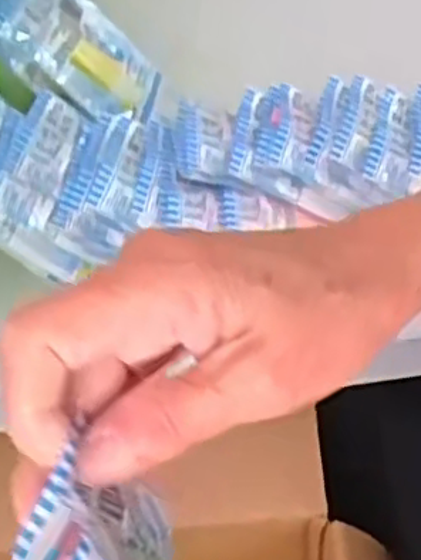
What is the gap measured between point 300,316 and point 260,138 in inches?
9.48

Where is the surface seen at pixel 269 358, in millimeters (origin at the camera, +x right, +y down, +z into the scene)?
(17, 22, 224)

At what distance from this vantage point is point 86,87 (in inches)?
19.51

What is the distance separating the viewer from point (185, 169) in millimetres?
433

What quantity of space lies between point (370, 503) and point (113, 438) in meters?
0.37

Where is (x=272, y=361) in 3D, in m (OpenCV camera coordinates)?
(0.017, 0.023, 0.224)

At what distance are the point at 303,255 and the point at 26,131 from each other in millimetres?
255

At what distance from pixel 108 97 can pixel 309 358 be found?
31.8cm

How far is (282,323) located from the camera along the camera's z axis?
224mm

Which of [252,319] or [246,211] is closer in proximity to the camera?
[252,319]

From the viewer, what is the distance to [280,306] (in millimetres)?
224

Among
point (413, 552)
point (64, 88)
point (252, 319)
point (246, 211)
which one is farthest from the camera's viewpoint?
point (413, 552)

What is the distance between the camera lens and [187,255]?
0.22 m

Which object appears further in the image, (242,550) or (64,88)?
(242,550)

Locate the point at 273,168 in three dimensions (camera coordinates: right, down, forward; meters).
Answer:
(0.035, -0.060, 0.441)

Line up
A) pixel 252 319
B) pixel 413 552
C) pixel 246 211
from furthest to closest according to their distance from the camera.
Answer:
1. pixel 413 552
2. pixel 246 211
3. pixel 252 319

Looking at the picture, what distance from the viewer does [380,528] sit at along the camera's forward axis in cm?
54.9

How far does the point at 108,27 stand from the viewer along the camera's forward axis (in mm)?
516

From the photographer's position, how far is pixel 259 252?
0.23m

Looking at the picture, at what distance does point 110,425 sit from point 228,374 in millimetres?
36

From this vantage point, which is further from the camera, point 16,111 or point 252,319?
point 16,111

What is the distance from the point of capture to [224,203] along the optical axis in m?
0.43

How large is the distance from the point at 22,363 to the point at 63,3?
0.34m
